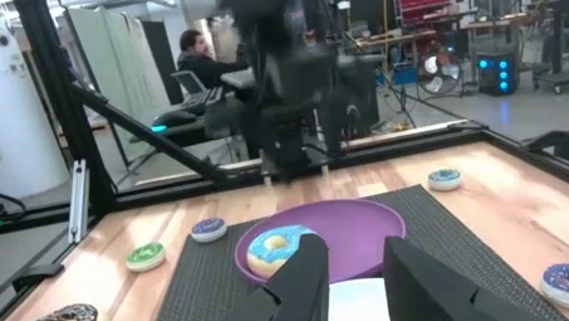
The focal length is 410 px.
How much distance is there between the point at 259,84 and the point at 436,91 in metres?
3.73

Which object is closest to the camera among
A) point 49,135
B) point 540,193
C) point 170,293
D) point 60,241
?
point 170,293

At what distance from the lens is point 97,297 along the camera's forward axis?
0.49 metres

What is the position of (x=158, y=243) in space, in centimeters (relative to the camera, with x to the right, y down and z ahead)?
(-17.0, 11.4, 56.8)

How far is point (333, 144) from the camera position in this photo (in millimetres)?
452

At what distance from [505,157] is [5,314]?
0.74 m

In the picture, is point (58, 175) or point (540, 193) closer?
point (540, 193)

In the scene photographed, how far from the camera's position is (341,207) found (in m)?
0.55

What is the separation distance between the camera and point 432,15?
143.54 inches

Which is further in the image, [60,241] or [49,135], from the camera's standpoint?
[49,135]

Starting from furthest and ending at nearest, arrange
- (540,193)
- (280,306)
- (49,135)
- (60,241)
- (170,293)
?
(49,135) → (60,241) → (540,193) → (170,293) → (280,306)

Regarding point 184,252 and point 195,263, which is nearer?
point 195,263

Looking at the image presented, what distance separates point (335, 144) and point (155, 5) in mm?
3826

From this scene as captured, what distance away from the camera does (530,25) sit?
3.70 metres

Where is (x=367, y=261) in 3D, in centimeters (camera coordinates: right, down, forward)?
(8.9, 10.8, 43.0)

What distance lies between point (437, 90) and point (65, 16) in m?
3.03

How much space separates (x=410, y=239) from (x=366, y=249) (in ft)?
0.19

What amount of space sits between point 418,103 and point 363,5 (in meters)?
0.98

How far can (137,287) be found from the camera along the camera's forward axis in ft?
1.63

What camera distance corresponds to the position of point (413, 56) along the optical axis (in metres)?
3.71

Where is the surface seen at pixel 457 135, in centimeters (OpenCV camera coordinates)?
(33.7, -4.9, 77.6)

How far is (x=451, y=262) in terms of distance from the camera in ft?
1.33

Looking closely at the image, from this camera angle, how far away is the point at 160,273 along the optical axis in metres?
0.52
